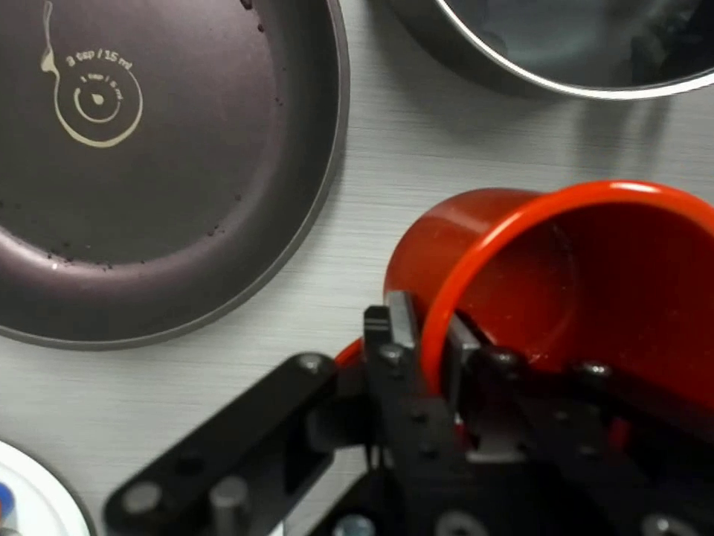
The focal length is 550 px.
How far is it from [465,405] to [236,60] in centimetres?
28.6

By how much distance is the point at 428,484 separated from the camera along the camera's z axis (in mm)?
82

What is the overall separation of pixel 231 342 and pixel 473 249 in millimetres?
299

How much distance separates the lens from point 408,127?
378 mm

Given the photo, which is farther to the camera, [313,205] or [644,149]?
[644,149]

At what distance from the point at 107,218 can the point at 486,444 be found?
1.050ft

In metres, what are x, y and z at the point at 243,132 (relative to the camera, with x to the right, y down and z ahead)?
(-0.077, -0.091, 0.362)

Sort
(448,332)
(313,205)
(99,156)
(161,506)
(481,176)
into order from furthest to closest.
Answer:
(481,176) > (99,156) > (313,205) > (448,332) > (161,506)

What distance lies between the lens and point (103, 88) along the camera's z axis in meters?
0.34

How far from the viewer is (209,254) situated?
14.93 inches

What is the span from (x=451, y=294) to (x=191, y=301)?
0.854 ft

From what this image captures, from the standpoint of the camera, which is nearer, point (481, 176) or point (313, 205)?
point (313, 205)

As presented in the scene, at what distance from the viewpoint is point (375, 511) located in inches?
3.38

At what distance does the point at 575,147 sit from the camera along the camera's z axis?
394mm

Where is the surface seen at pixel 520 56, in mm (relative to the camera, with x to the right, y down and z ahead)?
(107, -139, 371)

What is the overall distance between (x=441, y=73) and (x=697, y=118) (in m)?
0.18

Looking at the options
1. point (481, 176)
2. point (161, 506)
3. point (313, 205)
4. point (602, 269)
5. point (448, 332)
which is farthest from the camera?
point (481, 176)

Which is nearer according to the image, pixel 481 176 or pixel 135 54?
pixel 135 54

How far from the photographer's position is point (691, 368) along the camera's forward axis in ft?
0.57

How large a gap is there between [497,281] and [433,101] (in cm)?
19.7

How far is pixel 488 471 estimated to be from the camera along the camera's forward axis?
94 mm

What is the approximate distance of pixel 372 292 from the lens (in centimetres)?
40.6

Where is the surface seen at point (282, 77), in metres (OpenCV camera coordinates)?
(-0.049, -0.125, 0.353)
